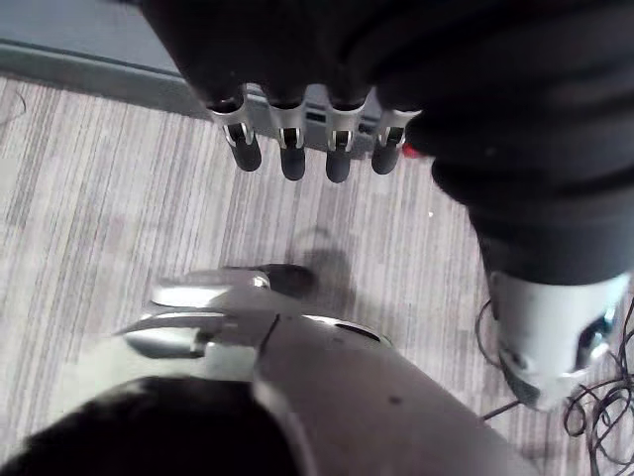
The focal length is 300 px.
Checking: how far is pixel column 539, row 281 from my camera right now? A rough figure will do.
3 in.
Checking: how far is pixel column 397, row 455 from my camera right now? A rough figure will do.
4 in.
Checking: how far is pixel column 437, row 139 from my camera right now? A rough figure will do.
3 in.
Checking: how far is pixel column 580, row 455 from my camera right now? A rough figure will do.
26 in.
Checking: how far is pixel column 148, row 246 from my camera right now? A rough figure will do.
23 in.
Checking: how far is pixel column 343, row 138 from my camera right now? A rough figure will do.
6 in.
